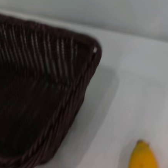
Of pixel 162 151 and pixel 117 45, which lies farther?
pixel 117 45

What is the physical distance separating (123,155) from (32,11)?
42.2 cm

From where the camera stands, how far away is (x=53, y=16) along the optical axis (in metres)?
0.583

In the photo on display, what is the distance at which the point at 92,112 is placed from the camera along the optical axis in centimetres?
41.0

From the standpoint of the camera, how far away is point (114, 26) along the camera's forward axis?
1.785 ft

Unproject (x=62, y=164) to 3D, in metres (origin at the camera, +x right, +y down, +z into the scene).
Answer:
(-0.033, 0.122, 0.358)

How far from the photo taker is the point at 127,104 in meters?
0.415

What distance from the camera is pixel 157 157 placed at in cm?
35.3

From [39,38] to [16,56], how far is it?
8.0cm

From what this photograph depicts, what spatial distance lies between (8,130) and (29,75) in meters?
0.120

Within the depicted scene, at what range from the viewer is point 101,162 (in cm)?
35.6

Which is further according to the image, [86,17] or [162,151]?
[86,17]

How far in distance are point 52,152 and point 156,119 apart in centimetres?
17.8

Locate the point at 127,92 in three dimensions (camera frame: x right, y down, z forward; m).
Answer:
(0.080, 0.016, 0.432)

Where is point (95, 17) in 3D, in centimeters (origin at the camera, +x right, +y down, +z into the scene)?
(2.7, -15.3, 54.4)

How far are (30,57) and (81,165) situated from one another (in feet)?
0.716

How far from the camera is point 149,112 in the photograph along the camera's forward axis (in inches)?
15.88

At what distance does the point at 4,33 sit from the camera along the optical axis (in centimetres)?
43.2

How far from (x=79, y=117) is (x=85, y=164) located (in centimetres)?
8.0

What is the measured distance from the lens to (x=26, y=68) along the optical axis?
46.5cm
